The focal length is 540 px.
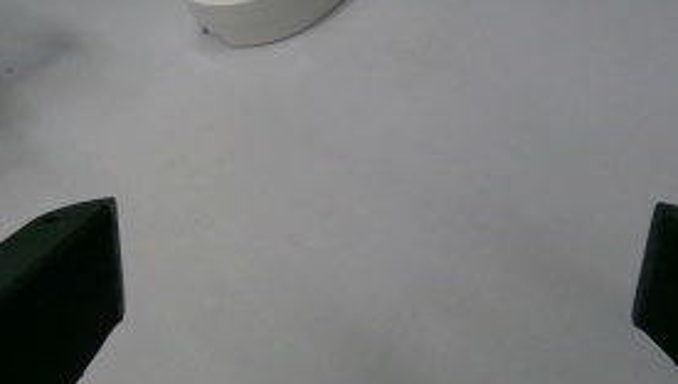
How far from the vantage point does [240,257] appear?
22.0 centimetres

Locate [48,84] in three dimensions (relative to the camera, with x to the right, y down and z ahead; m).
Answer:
(-0.189, -0.070, 0.338)

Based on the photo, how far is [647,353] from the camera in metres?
0.16

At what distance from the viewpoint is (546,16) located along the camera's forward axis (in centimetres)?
25.7

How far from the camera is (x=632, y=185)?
19.4cm

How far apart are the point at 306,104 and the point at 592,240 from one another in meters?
0.14

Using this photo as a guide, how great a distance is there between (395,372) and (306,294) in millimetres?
45

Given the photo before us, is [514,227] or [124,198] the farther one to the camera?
[124,198]

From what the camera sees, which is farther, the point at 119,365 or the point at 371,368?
the point at 119,365

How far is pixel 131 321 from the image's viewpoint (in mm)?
214

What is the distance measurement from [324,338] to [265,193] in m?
0.07

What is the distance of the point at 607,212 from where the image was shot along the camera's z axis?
191 mm

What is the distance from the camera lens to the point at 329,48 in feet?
0.94

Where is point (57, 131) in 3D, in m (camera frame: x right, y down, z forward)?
(-0.164, -0.035, 0.305)

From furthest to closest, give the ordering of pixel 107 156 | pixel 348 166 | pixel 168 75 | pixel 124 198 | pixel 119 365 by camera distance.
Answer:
pixel 168 75
pixel 107 156
pixel 124 198
pixel 348 166
pixel 119 365

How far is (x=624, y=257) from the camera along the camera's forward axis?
0.592 feet

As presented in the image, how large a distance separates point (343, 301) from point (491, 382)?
0.187ft

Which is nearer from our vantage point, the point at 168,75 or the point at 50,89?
the point at 168,75

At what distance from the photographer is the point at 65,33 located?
0.37 meters

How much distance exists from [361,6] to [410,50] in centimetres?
5.3

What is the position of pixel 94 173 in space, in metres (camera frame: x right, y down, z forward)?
(-0.128, -0.010, 0.275)

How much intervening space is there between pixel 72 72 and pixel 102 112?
0.192 feet

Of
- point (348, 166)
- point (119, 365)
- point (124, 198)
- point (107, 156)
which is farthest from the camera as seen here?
point (107, 156)
